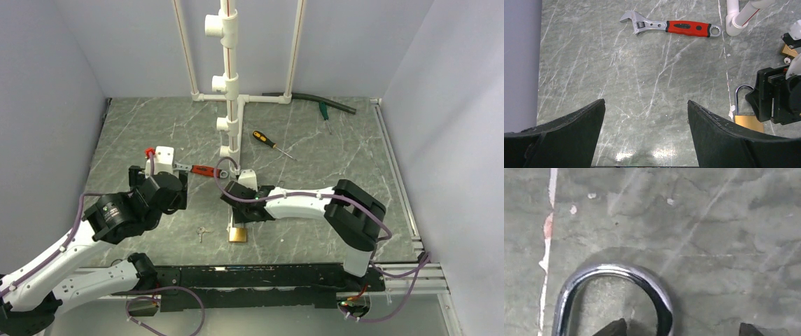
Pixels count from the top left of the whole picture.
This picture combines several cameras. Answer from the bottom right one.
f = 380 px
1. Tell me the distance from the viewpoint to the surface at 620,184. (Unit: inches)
5.6
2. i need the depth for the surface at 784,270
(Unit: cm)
13.9
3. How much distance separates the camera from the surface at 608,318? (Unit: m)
0.155
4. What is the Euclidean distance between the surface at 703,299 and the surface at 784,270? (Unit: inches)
1.3
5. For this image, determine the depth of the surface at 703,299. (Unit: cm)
14.7
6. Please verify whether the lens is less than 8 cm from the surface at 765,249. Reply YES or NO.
NO.
